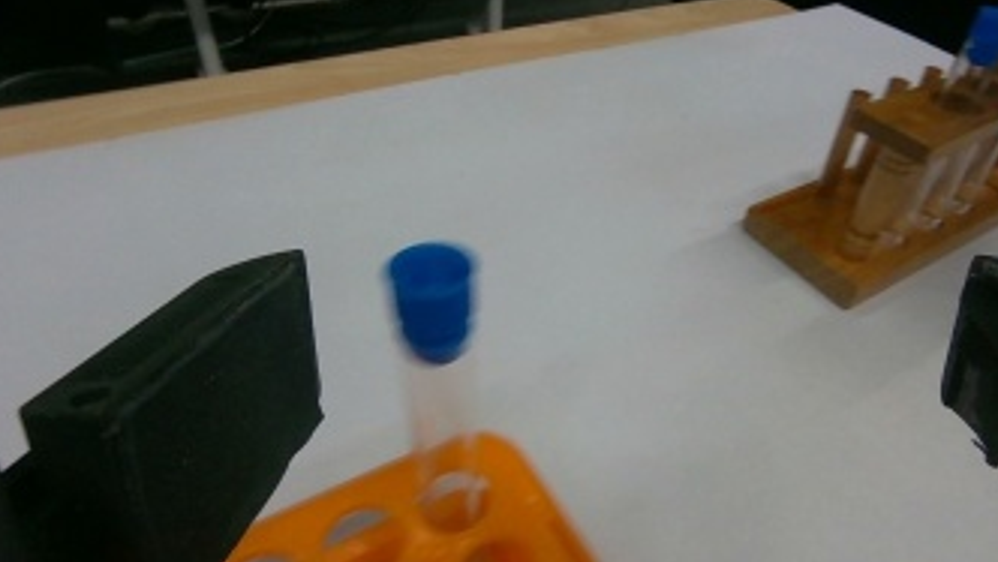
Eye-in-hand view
Q: What's the physical length of the blue cap at pixel (428, 268)?
A: approximately 2.2 cm
Q: Any idea how wide the blue cap at pixel (428, 268) is?
A: approximately 1.3 cm
Q: In the actual world, the wooden stand at pixel (897, 205) is how far from the blue cap at pixel (428, 268)?
A: approximately 23.3 cm
